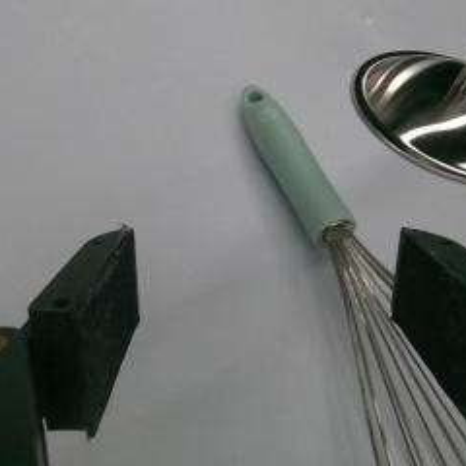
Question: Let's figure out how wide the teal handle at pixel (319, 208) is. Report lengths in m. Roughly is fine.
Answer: Approximately 0.02 m.

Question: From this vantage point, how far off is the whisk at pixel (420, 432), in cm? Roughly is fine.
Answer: Approximately 16 cm.

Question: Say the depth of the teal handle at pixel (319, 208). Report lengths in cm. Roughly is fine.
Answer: Approximately 19 cm.

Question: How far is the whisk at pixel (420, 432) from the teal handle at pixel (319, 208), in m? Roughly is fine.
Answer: Approximately 0.10 m.

